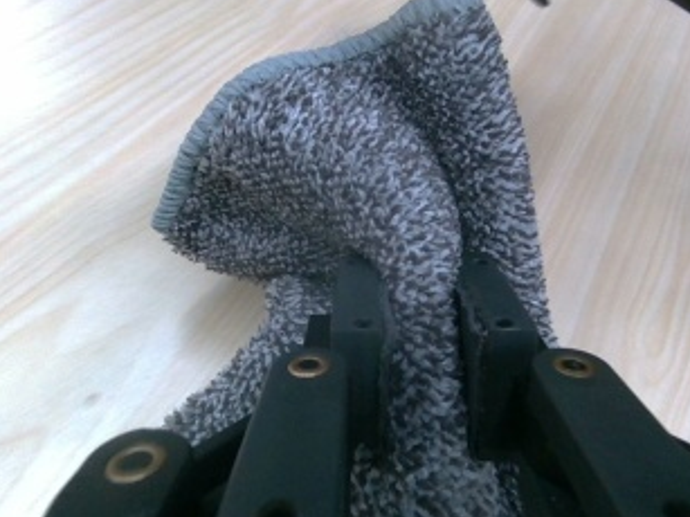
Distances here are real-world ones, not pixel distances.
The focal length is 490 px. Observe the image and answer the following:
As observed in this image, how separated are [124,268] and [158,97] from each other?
0.251 feet

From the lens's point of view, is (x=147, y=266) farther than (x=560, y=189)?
No

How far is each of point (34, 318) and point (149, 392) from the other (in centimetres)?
4.2

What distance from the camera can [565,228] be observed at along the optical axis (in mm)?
221

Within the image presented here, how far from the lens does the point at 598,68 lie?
285mm

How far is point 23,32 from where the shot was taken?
0.200 metres

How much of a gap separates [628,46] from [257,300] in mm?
293

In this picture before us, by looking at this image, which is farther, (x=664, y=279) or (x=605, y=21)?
(x=605, y=21)

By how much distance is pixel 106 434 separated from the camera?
0.144 metres

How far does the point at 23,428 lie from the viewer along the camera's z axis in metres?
0.140

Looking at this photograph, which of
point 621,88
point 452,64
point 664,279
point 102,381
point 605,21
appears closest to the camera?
point 452,64

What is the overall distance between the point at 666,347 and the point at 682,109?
0.168m

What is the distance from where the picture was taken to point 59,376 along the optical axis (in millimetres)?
148

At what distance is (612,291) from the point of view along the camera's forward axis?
0.692 feet

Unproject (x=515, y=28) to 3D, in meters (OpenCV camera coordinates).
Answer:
(0.101, -0.136, 0.283)

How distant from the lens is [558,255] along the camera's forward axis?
0.213 meters

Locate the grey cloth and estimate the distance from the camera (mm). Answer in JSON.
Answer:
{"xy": [385, 180], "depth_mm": 82}

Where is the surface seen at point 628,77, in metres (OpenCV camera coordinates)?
(0.173, -0.110, 0.288)
